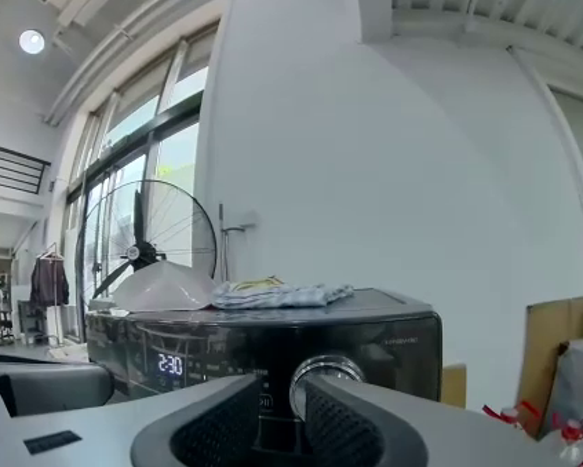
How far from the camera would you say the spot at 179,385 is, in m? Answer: ~0.181 m
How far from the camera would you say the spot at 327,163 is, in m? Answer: ~1.020 m
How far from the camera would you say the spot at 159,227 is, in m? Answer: ~1.173 m
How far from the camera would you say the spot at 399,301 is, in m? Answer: ~0.256 m
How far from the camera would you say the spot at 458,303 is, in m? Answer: ~0.743 m
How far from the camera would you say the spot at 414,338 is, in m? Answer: ~0.150 m
